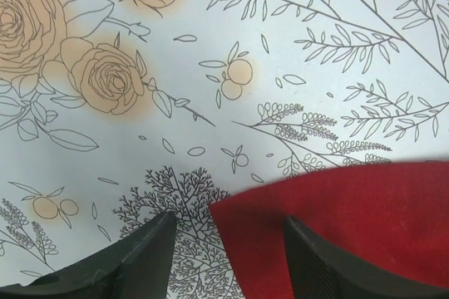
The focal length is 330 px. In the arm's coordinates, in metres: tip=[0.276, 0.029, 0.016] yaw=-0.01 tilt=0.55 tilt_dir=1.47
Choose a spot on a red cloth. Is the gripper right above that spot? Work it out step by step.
Red cloth: pixel (423, 221)
Where the gripper would land: (226, 220)
Offset right in the picture ~ 0.091 m
Offset up in the picture ~ 0.000 m
Picture right, in the arm's axes = (cos(yaw), sin(yaw)) = (cos(-0.01), sin(-0.01)) = (1.000, -0.010)
Picture up, in the arm's axes = (-sin(yaw), cos(yaw)) = (0.010, 1.000)
Move = offset right * picture right + offset up * picture up = 0.091 * (1.000, -0.010) + 0.000 * (0.010, 1.000) = (0.091, -0.001) m
New position = tip + move = (0.276, 0.029) + (0.091, -0.001) = (0.367, 0.028) m
Distance to move = sqrt(0.091**2 + (-0.001)**2) = 0.091 m
Lined up (within 0.02 m)? 0.091 >= 0.02, so no
